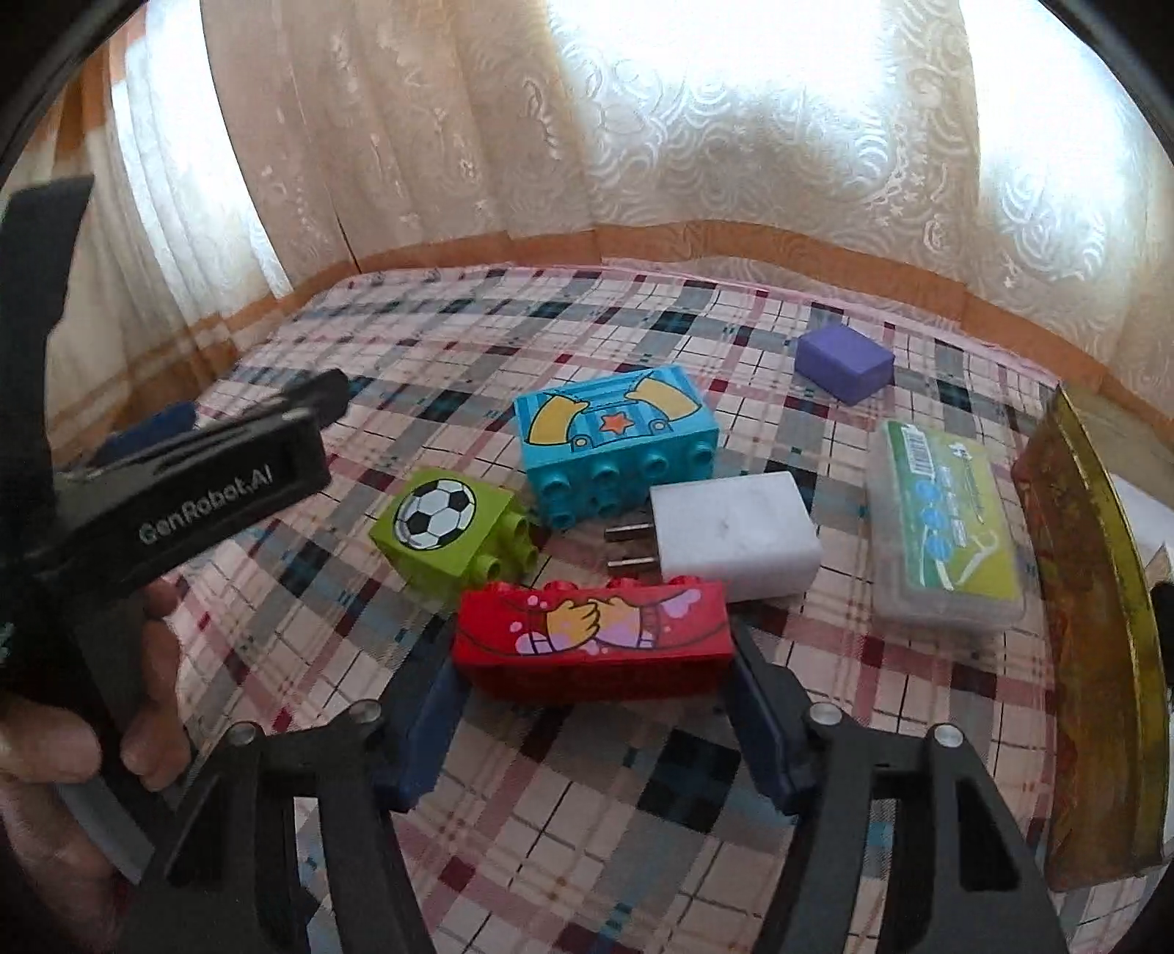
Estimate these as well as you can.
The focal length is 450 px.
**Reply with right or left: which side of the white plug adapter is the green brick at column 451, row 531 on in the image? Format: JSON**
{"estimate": "left"}

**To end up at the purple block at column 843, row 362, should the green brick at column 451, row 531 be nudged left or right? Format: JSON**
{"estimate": "right"}

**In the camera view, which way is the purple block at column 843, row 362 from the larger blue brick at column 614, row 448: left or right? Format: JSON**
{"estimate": "right"}

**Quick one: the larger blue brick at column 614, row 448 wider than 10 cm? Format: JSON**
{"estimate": false}

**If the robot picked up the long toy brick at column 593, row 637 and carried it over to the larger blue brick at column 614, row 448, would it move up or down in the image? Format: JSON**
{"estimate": "up"}

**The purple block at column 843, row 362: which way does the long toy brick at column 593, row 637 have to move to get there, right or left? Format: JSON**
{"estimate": "right"}

